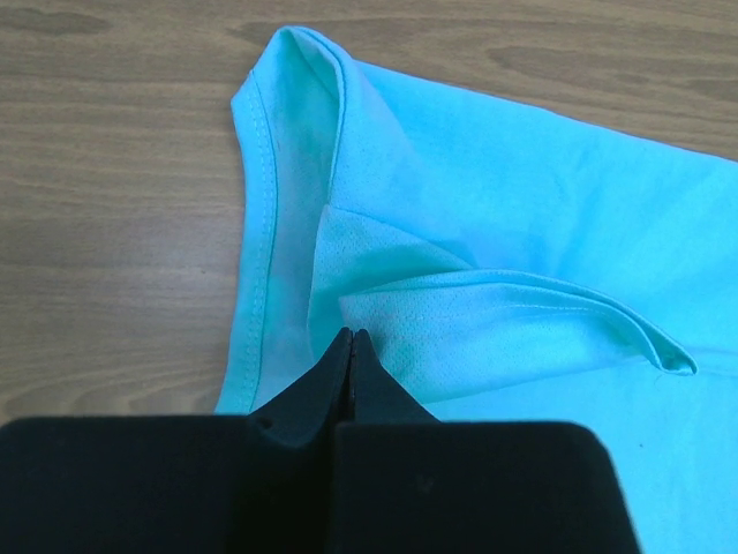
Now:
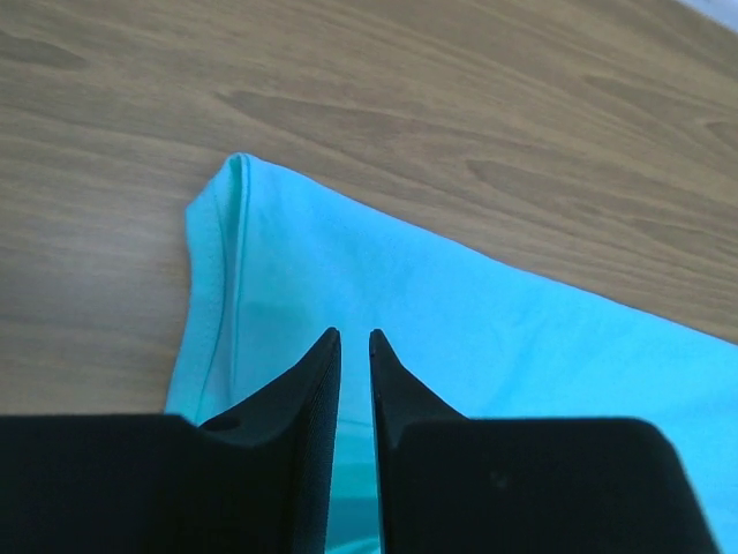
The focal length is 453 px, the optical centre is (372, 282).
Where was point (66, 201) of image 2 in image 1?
[115, 154]
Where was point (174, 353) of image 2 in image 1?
[232, 280]
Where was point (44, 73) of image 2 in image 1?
[76, 41]
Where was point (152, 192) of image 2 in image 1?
[187, 133]
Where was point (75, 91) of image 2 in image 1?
[105, 52]
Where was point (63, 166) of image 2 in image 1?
[107, 123]
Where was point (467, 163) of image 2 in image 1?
[489, 52]
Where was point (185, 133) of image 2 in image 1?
[206, 72]
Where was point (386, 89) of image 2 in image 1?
out of view
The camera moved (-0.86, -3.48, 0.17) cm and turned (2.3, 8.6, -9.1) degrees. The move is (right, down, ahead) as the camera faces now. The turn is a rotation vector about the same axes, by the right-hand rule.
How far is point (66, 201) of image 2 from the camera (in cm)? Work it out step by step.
Match in image 1: (115, 154)
Lens distortion: small
With the camera's turn undone = (115, 154) rotated by (-2.3, -8.6, 9.1) degrees = (46, 114)
Disparity in y = 114 − 201 = -87 px
Pixels from centre = 114 − 282 = -168 px
Depth = (focal length × move down − pixels from centre × move ahead) / disparity = (453 × (-3.48) − (-168) × 0.17) / (-87) = (-1576.44 − (-28.56)) / (-87) = -1547.88 / (-87) = 17.8 cm
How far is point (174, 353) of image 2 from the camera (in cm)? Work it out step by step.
Match in image 1: (232, 280)
Lens distortion: small
With the camera's turn undone = (232, 280) rotated by (-2.3, -8.6, 9.1) degrees = (154, 270)
Disparity in y = 270 − 353 = -83 px
Pixels from centre = 270 − 282 = -12 px
Depth = (focal length × move down − pixels from centre × move ahead) / disparity = (453 × (-3.48) − (-12) × 0.17) / (-83) = (-1576.44 − (-2.04)) / (-83) = -1574.4 / (-83) = 19.0 cm
